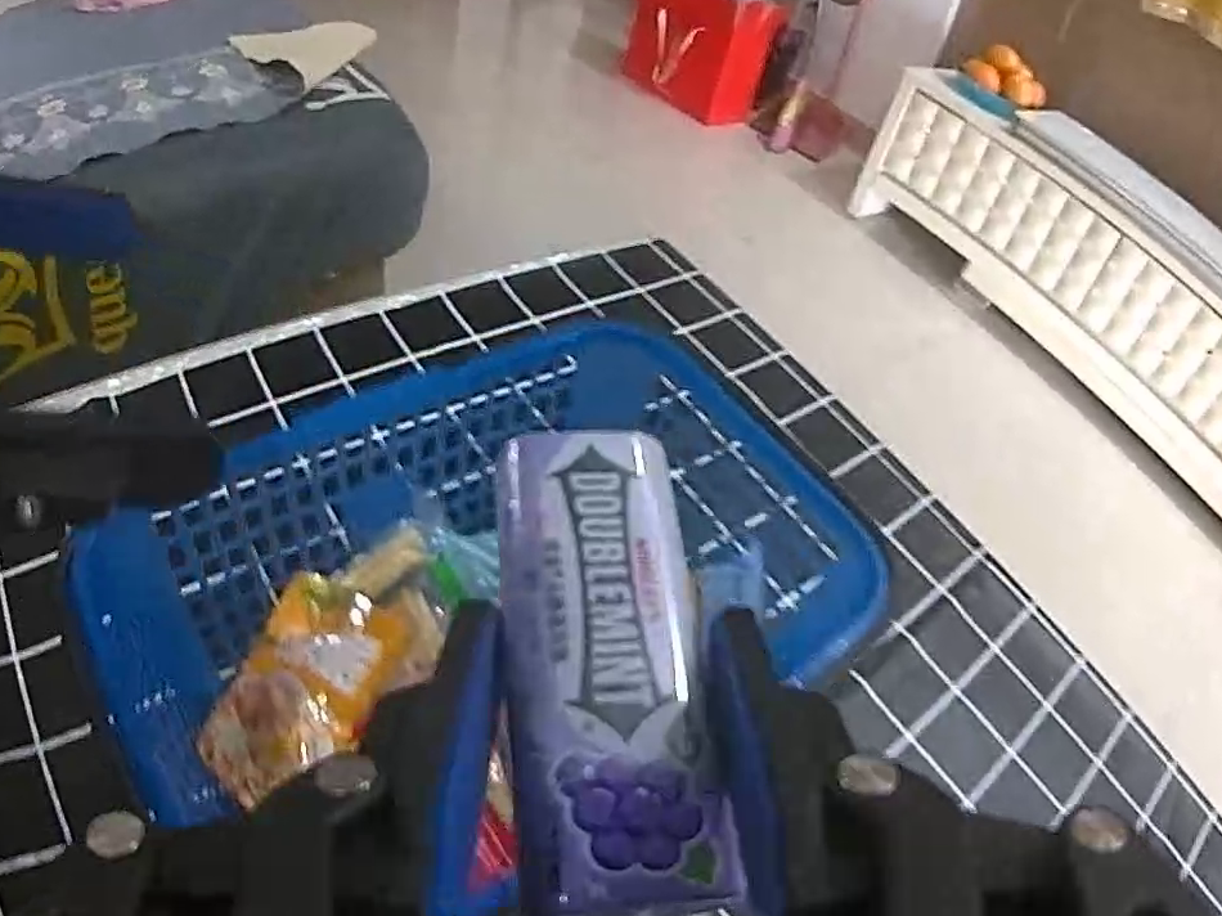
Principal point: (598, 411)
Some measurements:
Question: Tell me the x, y and z of the purple Doublemint gum pack as seen from the camera, in m, with x right, y down, z forward.
Answer: (0.002, 0.048, 0.096)

